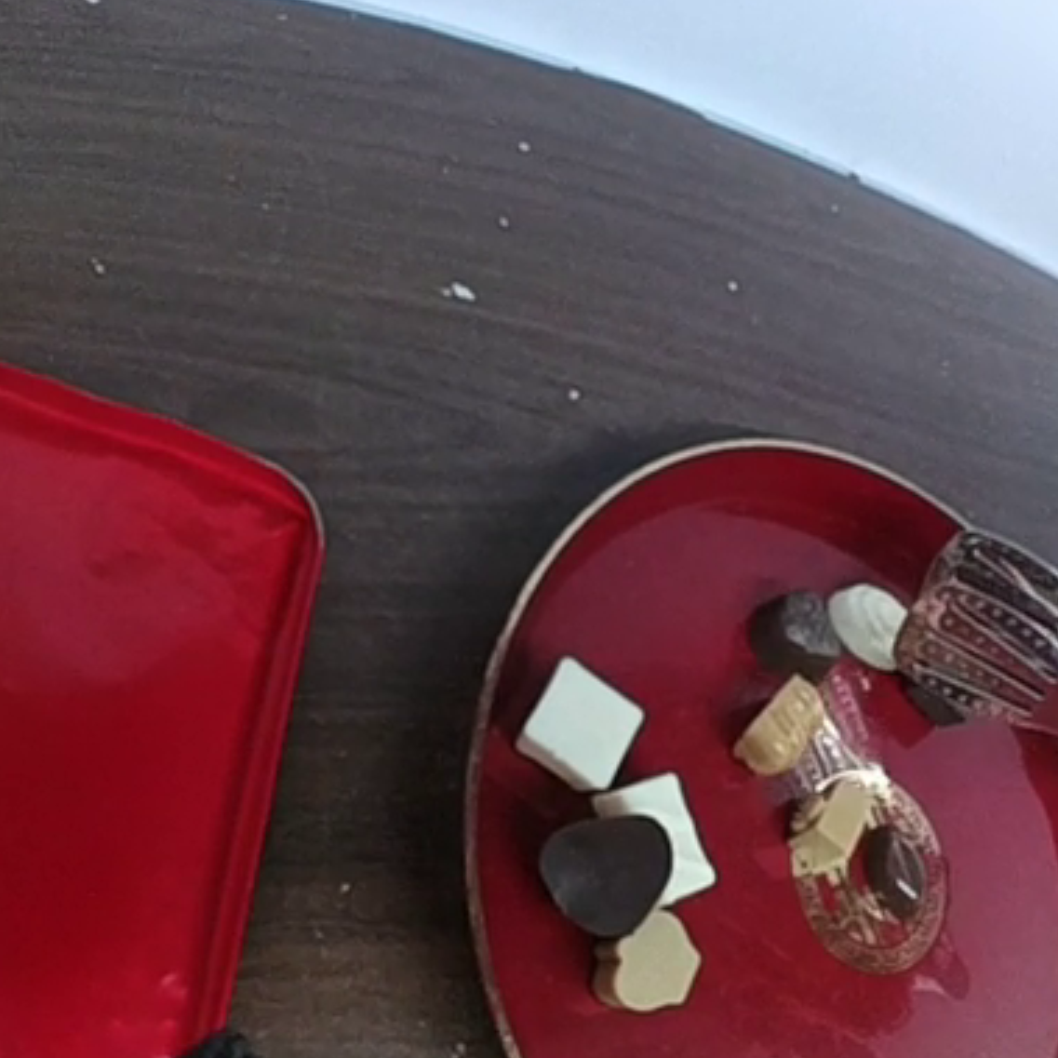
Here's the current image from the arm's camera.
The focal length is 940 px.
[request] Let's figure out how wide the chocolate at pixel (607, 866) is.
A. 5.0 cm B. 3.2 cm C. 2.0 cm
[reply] B
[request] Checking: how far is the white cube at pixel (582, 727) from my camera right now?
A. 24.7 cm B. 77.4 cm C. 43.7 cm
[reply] A
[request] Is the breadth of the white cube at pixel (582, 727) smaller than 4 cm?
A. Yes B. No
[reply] A
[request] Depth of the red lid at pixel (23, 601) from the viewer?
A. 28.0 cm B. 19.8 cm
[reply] B
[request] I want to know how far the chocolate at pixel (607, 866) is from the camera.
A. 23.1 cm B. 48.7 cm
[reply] A
